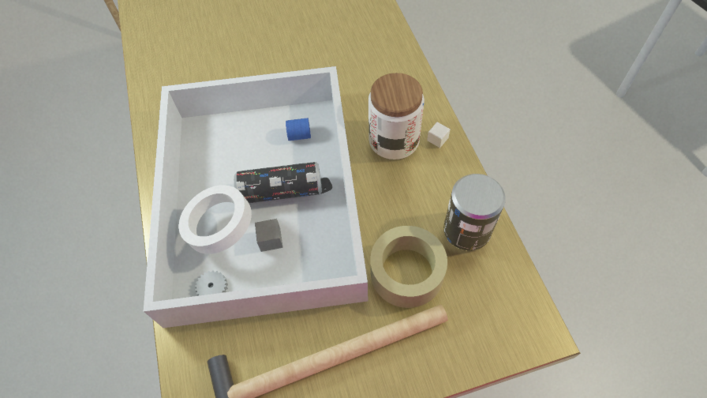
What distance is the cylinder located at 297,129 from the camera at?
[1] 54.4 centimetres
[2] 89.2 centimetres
[2] 89.2 centimetres

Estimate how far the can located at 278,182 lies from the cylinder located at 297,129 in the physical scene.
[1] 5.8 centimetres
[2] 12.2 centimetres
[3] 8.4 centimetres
[2] 12.2 centimetres

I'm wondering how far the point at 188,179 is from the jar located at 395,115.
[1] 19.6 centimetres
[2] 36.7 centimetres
[2] 36.7 centimetres

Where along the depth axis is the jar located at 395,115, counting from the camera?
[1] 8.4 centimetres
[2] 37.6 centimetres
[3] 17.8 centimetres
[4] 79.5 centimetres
[4] 79.5 centimetres

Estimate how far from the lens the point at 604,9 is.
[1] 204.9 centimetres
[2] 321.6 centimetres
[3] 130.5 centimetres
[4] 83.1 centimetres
[1] 204.9 centimetres

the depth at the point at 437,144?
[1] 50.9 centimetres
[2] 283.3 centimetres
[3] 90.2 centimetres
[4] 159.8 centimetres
[3] 90.2 centimetres

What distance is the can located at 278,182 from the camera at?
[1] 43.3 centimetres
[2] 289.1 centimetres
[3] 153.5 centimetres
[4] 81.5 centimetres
[4] 81.5 centimetres

